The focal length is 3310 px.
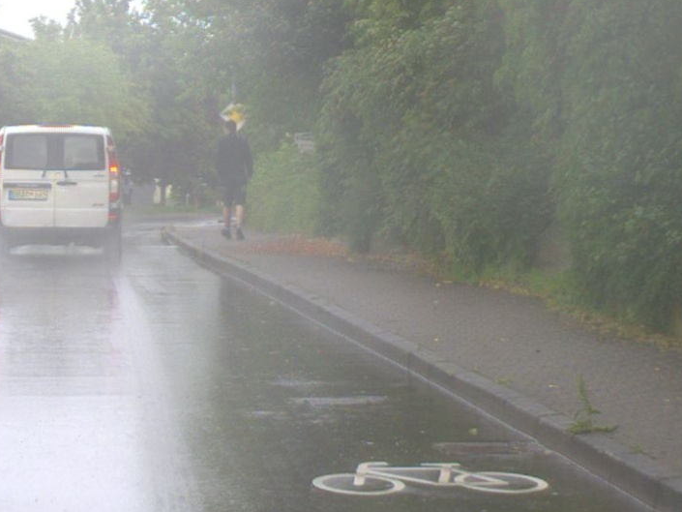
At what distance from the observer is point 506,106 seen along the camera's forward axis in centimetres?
3172

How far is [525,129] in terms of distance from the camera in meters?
31.8

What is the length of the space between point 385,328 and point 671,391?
23.7ft

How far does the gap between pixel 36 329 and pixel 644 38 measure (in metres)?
20.4

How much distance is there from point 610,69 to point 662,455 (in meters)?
12.3

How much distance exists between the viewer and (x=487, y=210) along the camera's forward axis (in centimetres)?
3025

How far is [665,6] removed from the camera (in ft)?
68.1

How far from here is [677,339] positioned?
21.1 metres

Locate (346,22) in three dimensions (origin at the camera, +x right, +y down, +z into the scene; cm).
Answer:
(7, -267, 3814)

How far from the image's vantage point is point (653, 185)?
22.3 m

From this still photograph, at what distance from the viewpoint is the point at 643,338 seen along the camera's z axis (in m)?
21.5

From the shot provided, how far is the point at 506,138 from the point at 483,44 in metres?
1.33

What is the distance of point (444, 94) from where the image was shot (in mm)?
32279

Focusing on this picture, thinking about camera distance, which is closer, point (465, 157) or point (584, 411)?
point (584, 411)

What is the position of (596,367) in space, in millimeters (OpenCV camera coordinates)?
(1448, 626, 18919)

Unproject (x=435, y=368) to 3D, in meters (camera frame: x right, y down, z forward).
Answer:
(0.60, 0.70, 21.05)

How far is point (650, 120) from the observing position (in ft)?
74.1

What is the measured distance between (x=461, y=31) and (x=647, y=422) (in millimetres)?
15986

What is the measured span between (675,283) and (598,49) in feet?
19.8
